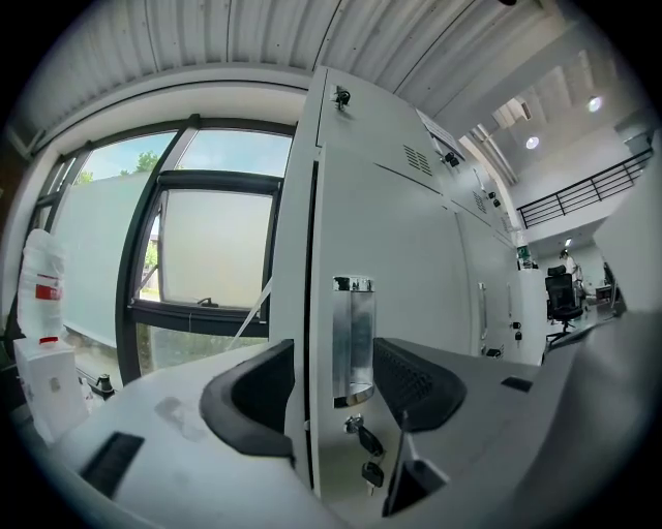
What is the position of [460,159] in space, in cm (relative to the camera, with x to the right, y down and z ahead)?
(44.1, -36.2, 39.1)

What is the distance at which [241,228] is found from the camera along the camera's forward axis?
2.873 feet

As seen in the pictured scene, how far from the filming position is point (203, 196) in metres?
0.802

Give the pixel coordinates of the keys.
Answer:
(365, 441)

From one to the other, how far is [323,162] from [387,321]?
0.189 metres

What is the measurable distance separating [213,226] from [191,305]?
48.4 cm

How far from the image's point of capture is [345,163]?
17.4 cm

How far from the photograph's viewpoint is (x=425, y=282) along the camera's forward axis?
154 millimetres

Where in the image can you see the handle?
(353, 335)

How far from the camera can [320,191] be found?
15.3 cm

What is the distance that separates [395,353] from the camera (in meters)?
0.070

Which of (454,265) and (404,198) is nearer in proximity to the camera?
(404,198)

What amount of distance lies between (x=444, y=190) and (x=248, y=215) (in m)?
1.006

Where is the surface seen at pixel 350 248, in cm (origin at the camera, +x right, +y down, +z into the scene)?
(1.4, -1.3, 13.5)

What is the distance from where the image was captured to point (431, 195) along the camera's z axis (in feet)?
0.797

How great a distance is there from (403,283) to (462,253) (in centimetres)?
19.8

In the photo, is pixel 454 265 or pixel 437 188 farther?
pixel 437 188

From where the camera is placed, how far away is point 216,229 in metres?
0.824

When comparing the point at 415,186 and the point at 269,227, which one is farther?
the point at 269,227
